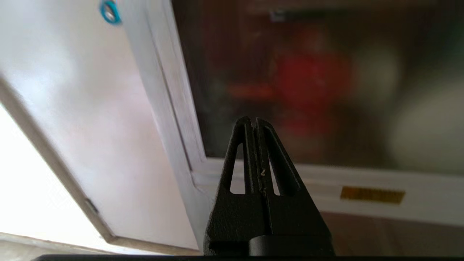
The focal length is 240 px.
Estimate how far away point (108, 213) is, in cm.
105.6
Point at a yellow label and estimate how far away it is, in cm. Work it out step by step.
Location: (372, 194)
Endpoints: (341, 192), (402, 198)
Size in the image = sqrt((402 - 341)^2 + (198 - 192)^2) = 61 px
True size ≈ 9.1 cm
Distance = focal length * true size / size in the image = 240 * 9.1 / 61 = 35.8 cm
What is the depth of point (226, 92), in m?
0.318
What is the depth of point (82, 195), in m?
1.002
